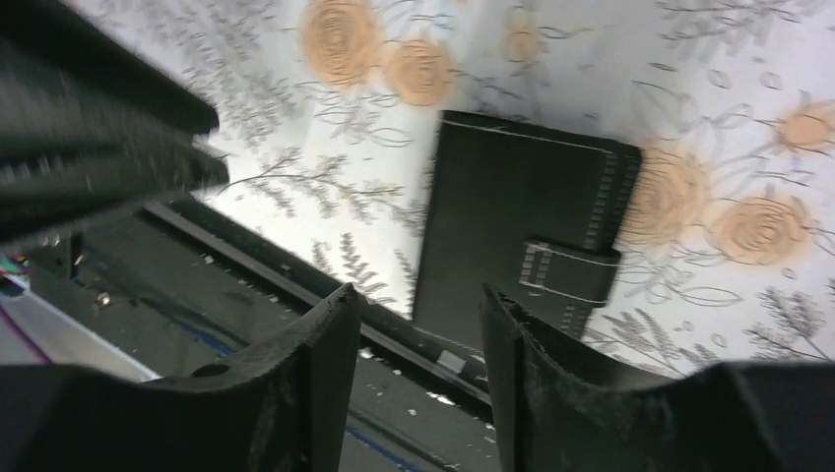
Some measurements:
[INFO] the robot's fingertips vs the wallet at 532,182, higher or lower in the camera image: lower
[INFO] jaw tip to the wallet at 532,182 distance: 2.4 in
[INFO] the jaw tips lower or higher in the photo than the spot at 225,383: higher
